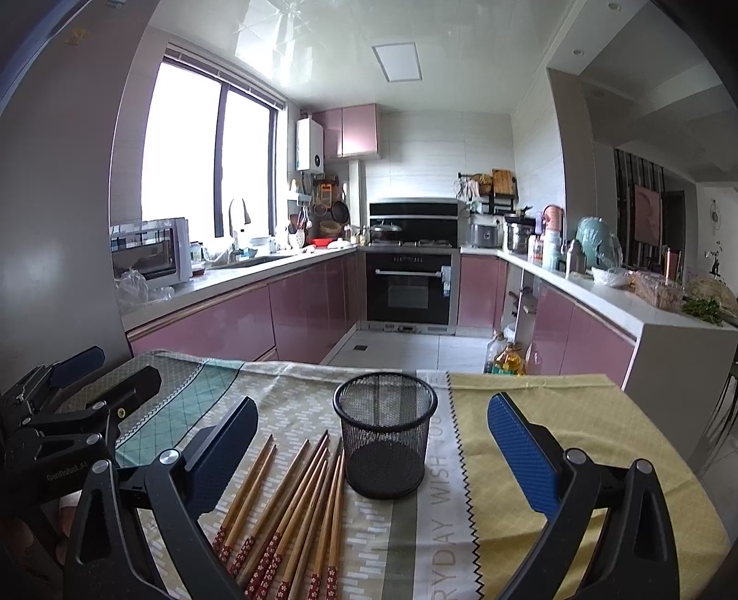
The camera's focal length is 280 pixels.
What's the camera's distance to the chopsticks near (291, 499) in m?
0.221
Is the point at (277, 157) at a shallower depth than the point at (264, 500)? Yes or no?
No.
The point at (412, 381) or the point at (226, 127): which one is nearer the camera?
point at (412, 381)
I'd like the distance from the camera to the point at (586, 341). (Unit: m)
0.707
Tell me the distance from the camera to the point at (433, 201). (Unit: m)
2.563
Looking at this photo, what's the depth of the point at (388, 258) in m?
2.411
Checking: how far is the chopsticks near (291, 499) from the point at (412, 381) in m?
0.164
